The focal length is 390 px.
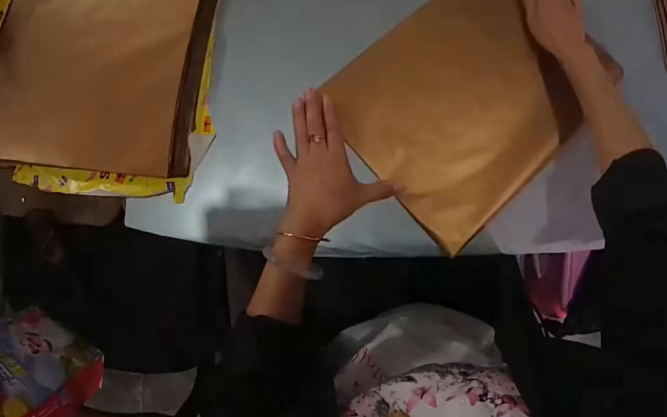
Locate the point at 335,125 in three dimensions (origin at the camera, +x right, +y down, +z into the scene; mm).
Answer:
(2, -94, 435)

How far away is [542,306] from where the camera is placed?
2.640ft

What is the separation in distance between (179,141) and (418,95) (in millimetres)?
294

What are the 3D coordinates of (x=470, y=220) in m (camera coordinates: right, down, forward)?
(0.156, 0.015, 0.427)

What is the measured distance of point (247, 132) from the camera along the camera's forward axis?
450 mm

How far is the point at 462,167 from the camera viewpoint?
0.423 meters

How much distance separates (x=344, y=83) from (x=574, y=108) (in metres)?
0.293

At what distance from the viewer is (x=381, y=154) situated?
43.1 cm

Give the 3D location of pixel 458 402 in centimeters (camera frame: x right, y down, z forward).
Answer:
(8.6, 14.3, 24.8)

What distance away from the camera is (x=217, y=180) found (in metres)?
0.453

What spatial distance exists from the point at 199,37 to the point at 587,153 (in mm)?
525

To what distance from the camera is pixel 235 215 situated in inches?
17.76

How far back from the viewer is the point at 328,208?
392 millimetres

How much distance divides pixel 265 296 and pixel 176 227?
0.164 metres

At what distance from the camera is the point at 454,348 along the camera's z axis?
0.440m

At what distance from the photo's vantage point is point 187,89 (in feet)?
1.483
